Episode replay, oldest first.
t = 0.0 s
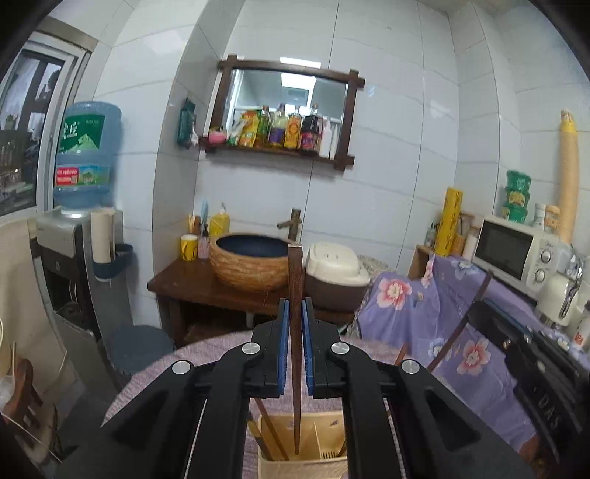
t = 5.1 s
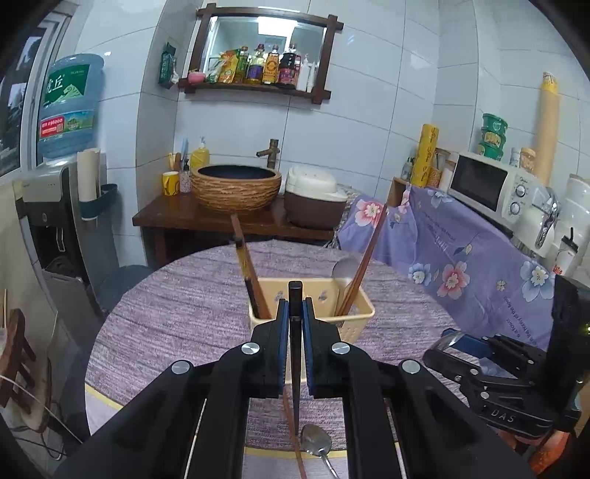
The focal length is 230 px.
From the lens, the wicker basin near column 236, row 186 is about 740 millimeters away.
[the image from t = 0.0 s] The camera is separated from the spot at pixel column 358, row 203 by 1133 millimeters.
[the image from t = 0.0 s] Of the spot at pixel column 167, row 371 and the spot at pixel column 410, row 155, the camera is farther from the spot at pixel column 410, row 155.
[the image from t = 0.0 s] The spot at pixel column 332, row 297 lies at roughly 732 millimeters from the camera.
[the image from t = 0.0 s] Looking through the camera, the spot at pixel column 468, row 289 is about 741 millimeters away.
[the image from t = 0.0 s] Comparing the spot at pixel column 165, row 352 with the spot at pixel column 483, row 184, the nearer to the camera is the spot at pixel column 165, row 352.
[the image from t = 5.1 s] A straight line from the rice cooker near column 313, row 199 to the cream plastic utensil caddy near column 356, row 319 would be 556 millimeters long.
